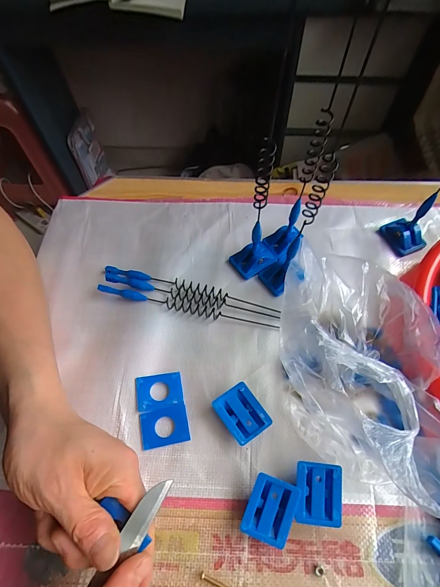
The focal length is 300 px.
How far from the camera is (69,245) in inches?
14.33

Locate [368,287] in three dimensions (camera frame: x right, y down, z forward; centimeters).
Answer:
(12.9, -0.1, 27.1)

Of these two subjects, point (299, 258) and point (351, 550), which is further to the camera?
point (299, 258)

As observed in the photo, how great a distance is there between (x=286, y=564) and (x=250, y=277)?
0.261 metres

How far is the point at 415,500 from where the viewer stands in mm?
163

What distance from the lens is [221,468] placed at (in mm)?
233

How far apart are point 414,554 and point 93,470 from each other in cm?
24.4

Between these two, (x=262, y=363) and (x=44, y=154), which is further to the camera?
(x=44, y=154)

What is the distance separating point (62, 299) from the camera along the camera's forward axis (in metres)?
0.325

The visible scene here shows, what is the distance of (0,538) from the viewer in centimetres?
20.1

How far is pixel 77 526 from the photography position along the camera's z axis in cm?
15.9

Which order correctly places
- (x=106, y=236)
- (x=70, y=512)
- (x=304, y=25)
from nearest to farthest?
1. (x=70, y=512)
2. (x=106, y=236)
3. (x=304, y=25)

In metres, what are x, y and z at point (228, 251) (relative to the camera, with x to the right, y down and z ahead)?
(0.009, -0.042, 0.360)

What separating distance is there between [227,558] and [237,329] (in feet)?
0.634

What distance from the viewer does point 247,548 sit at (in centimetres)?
20.0

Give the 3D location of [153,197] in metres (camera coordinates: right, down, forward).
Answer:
(-0.084, -0.113, 0.410)

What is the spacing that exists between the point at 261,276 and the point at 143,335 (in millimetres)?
142

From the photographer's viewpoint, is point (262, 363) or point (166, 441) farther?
point (262, 363)

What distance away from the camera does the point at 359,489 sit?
224 mm

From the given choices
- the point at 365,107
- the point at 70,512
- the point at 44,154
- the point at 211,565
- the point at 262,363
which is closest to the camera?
the point at 70,512

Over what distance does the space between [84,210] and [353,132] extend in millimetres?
1035

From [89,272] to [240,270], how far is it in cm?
16.7

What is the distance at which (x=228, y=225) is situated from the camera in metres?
0.384
